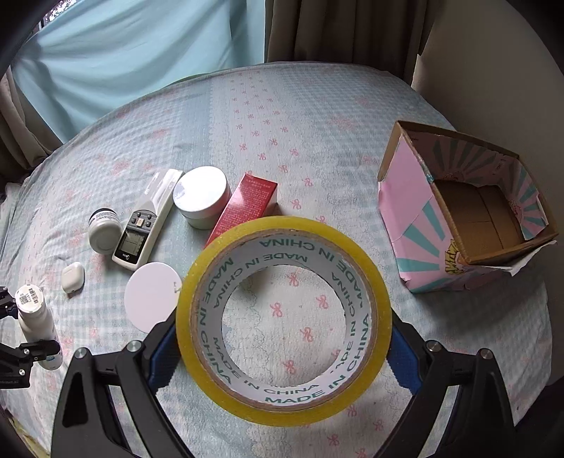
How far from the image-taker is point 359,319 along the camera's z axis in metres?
0.093

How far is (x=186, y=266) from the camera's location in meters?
0.236

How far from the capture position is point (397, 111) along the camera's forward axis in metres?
0.368

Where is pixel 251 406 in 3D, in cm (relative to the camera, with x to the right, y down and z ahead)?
(-1.2, 6.6, 6.8)

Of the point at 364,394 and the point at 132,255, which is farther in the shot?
the point at 132,255

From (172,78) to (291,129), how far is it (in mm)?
738

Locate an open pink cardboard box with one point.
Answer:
(458, 225)

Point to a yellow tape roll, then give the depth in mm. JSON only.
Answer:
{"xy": [282, 317], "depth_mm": 209}

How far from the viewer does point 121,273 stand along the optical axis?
0.230m

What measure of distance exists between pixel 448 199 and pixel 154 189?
438 mm

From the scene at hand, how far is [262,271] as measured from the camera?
0.762 feet

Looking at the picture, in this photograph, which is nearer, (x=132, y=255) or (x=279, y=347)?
(x=279, y=347)

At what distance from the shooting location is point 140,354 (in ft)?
0.209

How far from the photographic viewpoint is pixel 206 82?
44.4 cm

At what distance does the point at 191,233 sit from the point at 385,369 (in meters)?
0.271

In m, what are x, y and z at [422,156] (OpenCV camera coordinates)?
(0.186, -0.113, 0.227)

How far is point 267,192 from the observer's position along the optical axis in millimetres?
231

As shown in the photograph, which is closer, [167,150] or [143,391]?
[143,391]

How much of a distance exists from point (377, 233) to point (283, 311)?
0.469 feet
